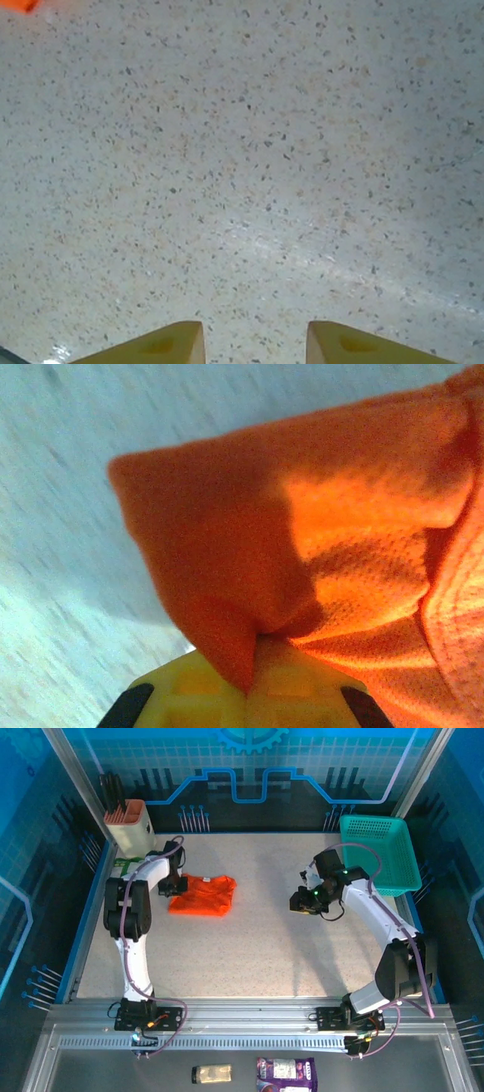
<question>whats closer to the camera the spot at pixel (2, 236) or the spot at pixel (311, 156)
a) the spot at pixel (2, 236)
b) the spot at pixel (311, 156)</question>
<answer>b</answer>
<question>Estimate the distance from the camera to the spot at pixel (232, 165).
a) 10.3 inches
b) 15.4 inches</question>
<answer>a</answer>
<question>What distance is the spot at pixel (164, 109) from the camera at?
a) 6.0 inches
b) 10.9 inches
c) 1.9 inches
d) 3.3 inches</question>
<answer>b</answer>
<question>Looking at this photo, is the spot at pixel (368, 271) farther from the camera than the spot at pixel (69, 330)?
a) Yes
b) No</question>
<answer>b</answer>
